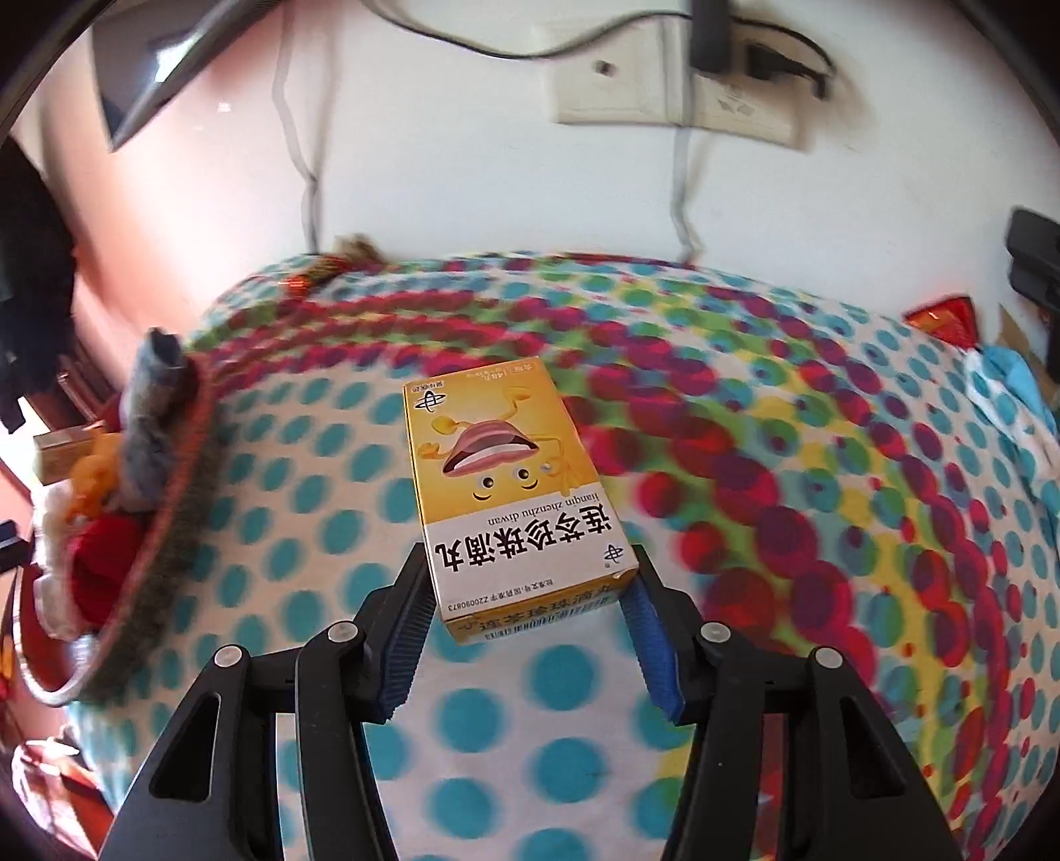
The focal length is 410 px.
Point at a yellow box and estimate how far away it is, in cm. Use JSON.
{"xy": [528, 545], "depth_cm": 9.8}
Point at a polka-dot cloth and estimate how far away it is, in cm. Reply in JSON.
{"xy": [800, 458], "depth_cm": 16.3}
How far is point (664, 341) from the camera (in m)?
0.227
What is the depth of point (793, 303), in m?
0.239
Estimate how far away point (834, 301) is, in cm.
23.9
